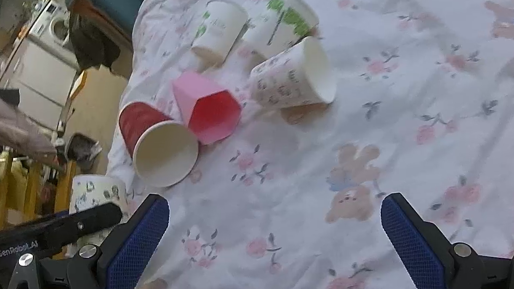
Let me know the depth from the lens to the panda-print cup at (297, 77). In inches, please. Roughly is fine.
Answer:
Along the camera's viewing axis, the panda-print cup at (297, 77) is 9 in out.
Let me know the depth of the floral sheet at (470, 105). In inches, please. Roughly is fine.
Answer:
Along the camera's viewing axis, the floral sheet at (470, 105) is 8 in out.
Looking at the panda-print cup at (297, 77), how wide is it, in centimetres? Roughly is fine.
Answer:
A grasp on the panda-print cup at (297, 77) requires a jaw opening of about 6 cm.
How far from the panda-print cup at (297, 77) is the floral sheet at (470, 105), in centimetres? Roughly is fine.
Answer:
The floral sheet at (470, 105) and the panda-print cup at (297, 77) sit about 17 cm from each other.
